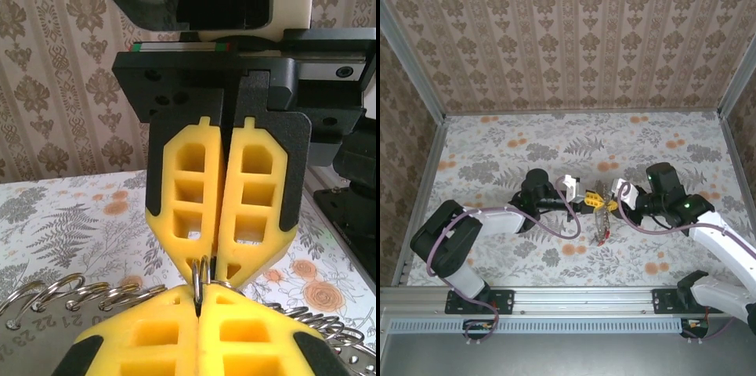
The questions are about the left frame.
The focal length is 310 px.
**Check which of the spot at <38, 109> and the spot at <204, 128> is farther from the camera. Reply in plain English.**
Out of the spot at <38, 109> and the spot at <204, 128>, the one further from the camera is the spot at <38, 109>.

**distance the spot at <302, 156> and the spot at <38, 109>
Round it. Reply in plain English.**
The distance separating the spot at <302, 156> and the spot at <38, 109> is roughly 63 cm.

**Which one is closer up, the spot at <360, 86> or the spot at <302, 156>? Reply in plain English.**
In the comparison between the spot at <360, 86> and the spot at <302, 156>, the closer to the camera is the spot at <302, 156>.

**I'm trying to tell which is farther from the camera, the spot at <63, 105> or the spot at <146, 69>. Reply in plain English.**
Of the two, the spot at <63, 105> and the spot at <146, 69>, the farther is the spot at <63, 105>.

